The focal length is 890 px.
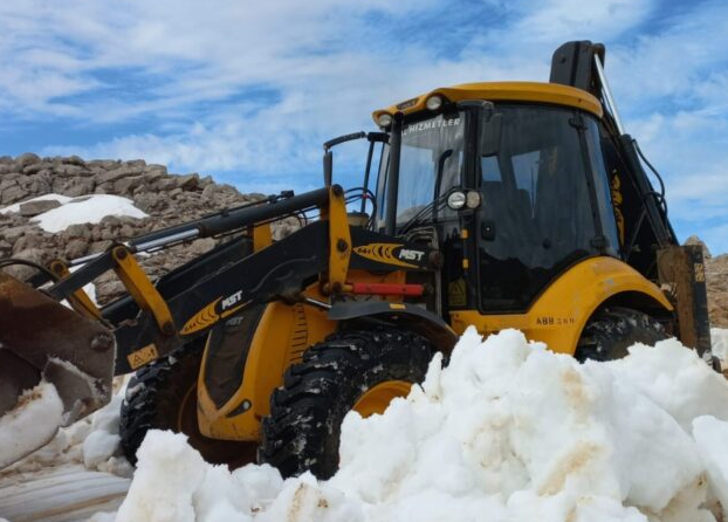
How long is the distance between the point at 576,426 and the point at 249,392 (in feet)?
8.17

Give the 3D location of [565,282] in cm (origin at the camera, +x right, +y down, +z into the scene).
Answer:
(129, 14, 570)

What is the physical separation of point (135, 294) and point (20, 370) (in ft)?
3.36

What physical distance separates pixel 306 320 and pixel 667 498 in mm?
2732

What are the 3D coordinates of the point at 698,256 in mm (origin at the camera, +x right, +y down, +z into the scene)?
(2588, -32, 6860)

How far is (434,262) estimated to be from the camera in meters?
5.51

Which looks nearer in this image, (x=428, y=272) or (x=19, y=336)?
(x=19, y=336)

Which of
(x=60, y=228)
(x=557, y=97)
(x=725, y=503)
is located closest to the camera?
(x=725, y=503)

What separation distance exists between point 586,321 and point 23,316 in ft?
11.7

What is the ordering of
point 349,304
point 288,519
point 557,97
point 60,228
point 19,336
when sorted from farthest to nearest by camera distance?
point 60,228 → point 557,97 → point 349,304 → point 19,336 → point 288,519

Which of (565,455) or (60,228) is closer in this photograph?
(565,455)

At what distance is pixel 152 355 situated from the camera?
449 centimetres

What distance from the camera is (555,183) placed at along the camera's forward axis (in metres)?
5.91

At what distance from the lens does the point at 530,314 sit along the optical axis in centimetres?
559

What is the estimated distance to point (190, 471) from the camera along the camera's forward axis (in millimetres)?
2413

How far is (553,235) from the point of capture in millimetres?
5817

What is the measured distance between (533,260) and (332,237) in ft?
4.52

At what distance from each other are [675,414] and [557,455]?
751 mm

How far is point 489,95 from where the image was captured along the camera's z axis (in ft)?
18.5

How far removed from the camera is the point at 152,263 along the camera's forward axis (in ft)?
59.6

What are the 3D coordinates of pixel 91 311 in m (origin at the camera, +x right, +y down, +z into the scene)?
(-1.30, 0.24, 4.32)

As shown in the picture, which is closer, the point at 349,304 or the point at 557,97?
the point at 349,304

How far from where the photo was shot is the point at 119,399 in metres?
6.83
